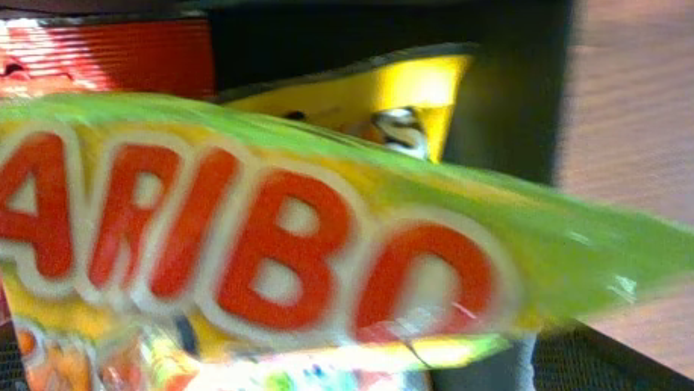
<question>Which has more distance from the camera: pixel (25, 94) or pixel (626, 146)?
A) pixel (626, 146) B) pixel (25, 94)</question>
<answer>A</answer>
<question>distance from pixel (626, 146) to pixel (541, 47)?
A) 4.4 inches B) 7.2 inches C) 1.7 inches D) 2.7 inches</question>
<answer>A</answer>
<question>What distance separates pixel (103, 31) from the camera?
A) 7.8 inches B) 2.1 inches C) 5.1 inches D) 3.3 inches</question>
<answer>C</answer>
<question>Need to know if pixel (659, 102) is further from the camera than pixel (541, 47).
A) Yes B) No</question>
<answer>A</answer>
